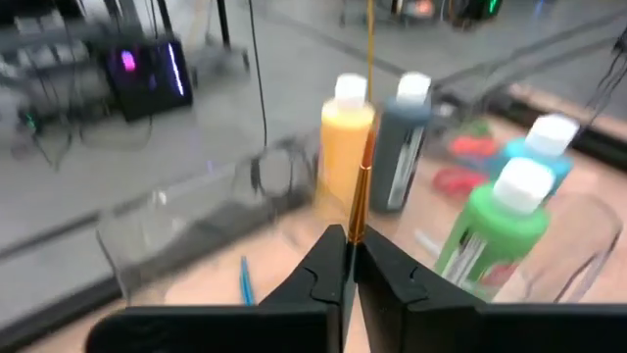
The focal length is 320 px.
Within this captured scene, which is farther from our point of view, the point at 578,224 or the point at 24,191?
the point at 24,191

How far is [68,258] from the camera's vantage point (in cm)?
129.6

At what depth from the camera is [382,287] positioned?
7.0cm

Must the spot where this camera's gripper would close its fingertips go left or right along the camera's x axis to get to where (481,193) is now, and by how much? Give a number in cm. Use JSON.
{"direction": "right", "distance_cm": 10.3}

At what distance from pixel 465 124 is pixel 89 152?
2.085m

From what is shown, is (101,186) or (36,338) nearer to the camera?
(36,338)

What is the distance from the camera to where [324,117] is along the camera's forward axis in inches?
11.60

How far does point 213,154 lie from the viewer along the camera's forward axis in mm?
1907

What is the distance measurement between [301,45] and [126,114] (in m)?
2.007

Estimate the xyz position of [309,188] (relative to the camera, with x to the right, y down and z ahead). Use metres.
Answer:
(-0.008, 0.011, 0.374)

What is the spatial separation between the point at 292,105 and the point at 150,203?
7.350ft

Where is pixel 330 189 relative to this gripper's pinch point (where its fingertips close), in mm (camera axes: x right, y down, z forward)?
(5, -8, 227)

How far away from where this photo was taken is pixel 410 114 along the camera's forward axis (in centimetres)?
30.1

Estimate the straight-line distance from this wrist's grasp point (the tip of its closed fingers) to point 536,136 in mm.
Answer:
215

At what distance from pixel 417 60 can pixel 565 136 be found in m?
3.201

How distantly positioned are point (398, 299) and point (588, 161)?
1.968 feet

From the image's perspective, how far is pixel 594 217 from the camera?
401 millimetres

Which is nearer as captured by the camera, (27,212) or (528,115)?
(528,115)

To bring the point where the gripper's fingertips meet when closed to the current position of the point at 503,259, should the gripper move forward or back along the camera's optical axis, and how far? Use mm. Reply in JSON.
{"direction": "forward", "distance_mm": 99}

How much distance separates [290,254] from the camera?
34.5 centimetres

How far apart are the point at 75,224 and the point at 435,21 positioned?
14.578 ft

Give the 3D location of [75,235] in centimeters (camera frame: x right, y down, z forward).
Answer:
(-106.0, 24.8, 138.6)

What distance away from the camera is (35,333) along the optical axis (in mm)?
263

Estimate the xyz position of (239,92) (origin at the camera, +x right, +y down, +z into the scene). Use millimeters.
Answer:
(-616, -699, 2548)

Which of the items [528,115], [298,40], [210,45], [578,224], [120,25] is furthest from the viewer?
[298,40]

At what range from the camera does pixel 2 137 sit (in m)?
1.952

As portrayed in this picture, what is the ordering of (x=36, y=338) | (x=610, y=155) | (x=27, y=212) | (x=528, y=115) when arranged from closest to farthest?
1. (x=36, y=338)
2. (x=610, y=155)
3. (x=528, y=115)
4. (x=27, y=212)
